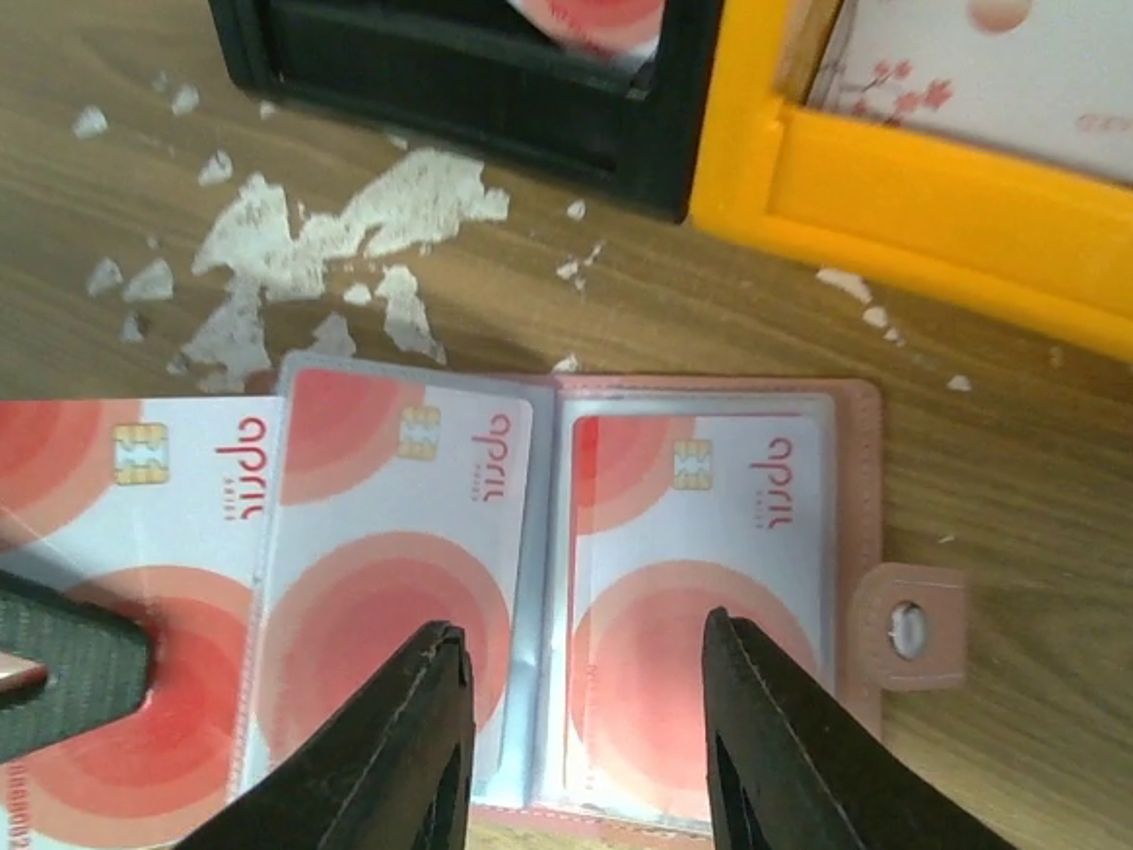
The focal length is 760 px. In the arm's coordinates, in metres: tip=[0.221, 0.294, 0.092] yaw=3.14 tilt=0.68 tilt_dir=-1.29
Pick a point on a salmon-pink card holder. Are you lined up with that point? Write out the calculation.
Salmon-pink card holder: pixel (655, 502)
Where the gripper would land if lowered straight down: (663, 615)
Gap right in the picture ≈ -0.001 m
Gap up in the picture ≈ 0.024 m
Picture right, in the arm's axes = (cos(yaw), sin(yaw)) = (cos(3.14), sin(3.14)) = (-1.000, 0.002)
Picture up, in the arm's axes = (-sin(yaw), cos(yaw)) = (-0.002, -1.000)
Move = gap right × picture right + gap up × picture up = -0.001 × (-1.000, 0.002) + 0.024 × (-0.002, -1.000) = (0.001, -0.024) m
Goal = tip + move = (0.221, 0.294) + (0.001, -0.024) = (0.222, 0.270) m
Length of the move = √(0.001² + (-0.024)²) = 0.024 m
Lined up (within 0.02 m)? 0.024 ≥ 0.02, so no
